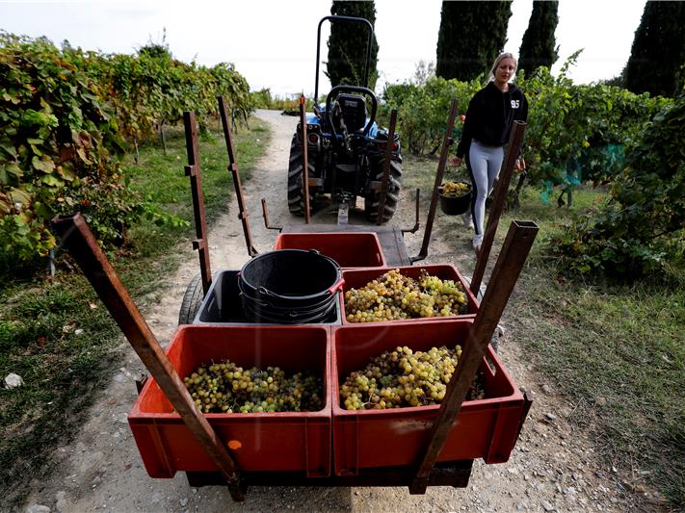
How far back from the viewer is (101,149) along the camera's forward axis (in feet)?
12.5

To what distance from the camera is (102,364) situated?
2898 mm

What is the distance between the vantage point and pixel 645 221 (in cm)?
403

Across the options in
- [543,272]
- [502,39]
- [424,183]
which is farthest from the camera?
[502,39]

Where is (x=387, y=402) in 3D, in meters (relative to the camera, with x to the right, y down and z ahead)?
(0.20, 0.66, 1.75)

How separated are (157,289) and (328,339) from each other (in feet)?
8.69

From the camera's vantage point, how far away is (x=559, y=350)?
317 cm

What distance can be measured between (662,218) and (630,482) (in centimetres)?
307

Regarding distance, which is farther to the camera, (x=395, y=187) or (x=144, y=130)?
(x=144, y=130)

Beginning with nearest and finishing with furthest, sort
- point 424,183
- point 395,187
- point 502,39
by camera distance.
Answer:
point 395,187, point 424,183, point 502,39

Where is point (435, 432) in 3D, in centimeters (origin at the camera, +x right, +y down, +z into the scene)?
(34, 64, 142)

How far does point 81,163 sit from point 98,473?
2.88 meters

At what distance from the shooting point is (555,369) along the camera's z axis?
2.99 m

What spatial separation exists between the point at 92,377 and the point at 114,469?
820 millimetres

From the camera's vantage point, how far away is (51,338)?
3114 millimetres

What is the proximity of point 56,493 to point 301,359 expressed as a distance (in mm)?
1457

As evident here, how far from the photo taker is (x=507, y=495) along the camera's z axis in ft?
6.95

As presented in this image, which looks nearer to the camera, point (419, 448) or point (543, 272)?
point (419, 448)

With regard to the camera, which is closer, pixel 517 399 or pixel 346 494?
pixel 517 399

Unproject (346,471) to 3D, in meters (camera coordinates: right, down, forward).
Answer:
(0.02, 0.87, 1.58)

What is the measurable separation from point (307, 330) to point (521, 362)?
2006 millimetres

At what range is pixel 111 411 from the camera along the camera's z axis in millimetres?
2561

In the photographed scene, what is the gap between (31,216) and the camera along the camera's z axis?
3.36 m
